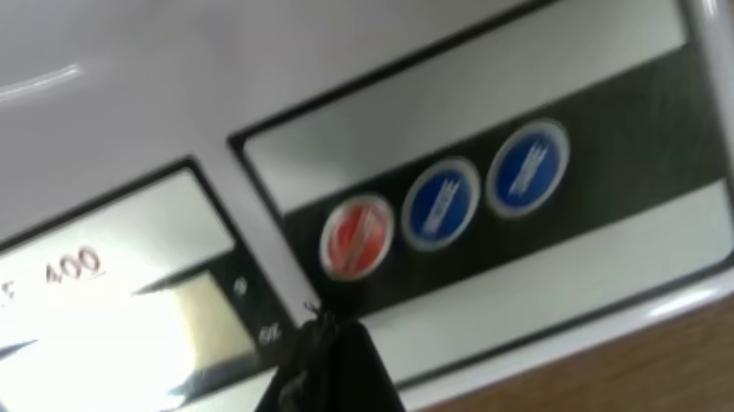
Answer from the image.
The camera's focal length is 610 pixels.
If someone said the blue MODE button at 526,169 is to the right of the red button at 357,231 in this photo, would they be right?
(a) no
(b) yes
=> b
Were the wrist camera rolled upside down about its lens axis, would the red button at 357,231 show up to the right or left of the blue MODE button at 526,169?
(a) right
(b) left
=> a
